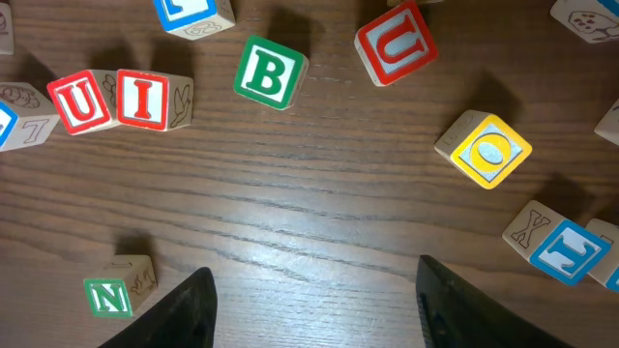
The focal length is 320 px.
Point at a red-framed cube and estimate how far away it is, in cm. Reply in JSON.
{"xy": [156, 93], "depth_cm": 16.7}
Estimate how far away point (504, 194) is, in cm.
19.2
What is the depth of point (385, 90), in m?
0.183
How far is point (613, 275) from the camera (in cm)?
16.8
